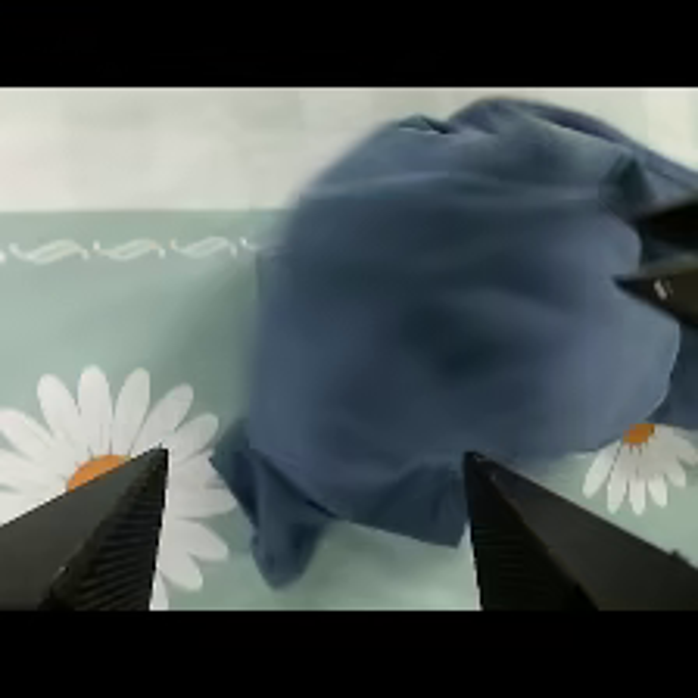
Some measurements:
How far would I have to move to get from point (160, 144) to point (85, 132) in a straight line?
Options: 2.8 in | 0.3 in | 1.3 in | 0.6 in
1.3 in
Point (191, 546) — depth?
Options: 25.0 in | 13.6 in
13.6 in
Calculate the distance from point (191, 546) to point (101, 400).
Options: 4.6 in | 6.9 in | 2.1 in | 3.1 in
3.1 in
